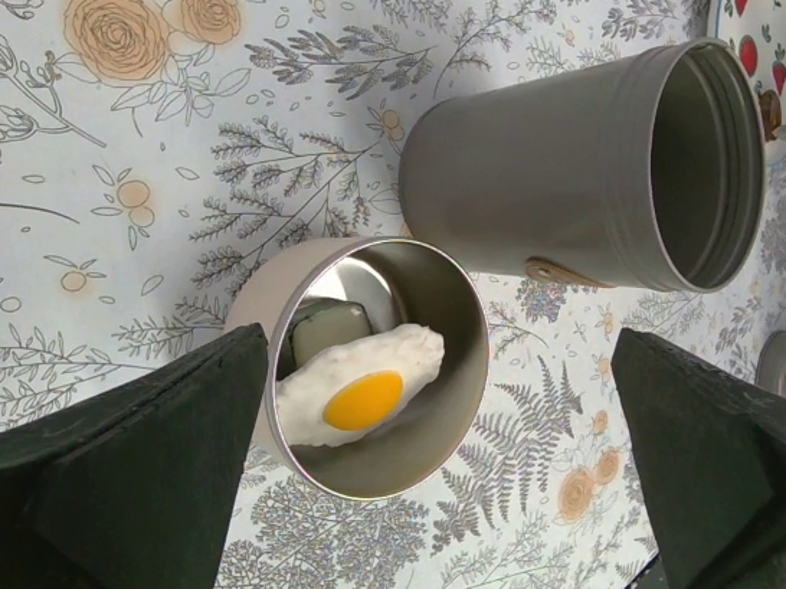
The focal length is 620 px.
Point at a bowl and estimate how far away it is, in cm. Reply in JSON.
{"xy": [392, 275], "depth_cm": 32.9}
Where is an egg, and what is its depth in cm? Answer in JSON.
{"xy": [357, 383], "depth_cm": 27.4}
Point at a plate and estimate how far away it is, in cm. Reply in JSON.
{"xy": [756, 16], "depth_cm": 59.8}
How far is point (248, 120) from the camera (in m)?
0.289
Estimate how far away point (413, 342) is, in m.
0.277
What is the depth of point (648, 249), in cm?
24.2
